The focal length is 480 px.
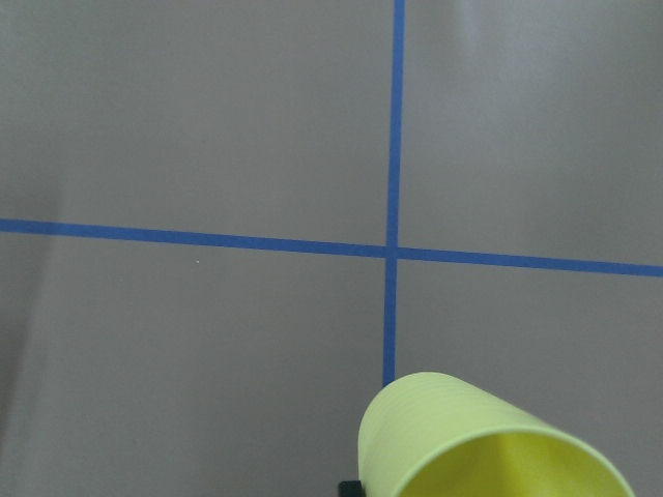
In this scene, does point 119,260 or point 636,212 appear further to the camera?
point 636,212

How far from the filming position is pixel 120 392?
0.37m

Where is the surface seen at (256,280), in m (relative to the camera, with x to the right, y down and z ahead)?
(-0.061, 0.023, 0.390)

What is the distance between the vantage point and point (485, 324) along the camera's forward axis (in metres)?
0.41

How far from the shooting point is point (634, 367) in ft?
1.39

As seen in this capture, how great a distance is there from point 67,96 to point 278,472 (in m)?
0.34

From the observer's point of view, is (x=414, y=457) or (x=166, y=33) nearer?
(x=414, y=457)

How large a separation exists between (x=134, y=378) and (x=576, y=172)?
0.42 m

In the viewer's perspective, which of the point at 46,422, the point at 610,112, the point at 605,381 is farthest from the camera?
the point at 610,112

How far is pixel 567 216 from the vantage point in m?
0.43

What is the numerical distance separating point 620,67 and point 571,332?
258 mm

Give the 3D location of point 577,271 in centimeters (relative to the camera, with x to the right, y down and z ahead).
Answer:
(21.8, 1.8, 42.7)

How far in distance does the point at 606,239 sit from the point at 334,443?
30.0 cm

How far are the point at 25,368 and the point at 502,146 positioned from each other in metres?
0.43

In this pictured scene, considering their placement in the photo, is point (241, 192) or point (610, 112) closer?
point (241, 192)

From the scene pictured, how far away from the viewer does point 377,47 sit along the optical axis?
0.43 m

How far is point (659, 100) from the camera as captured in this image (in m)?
0.46

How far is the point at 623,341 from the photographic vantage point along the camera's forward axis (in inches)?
16.72

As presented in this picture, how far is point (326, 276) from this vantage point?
398mm

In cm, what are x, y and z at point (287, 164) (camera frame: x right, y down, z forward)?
(-3.7, -7.3, 40.5)

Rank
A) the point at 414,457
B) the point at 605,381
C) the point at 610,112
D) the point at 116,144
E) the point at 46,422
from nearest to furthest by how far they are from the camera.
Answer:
the point at 414,457 → the point at 46,422 → the point at 116,144 → the point at 605,381 → the point at 610,112

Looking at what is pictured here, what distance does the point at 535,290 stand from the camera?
42.0cm

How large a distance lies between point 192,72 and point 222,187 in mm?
102
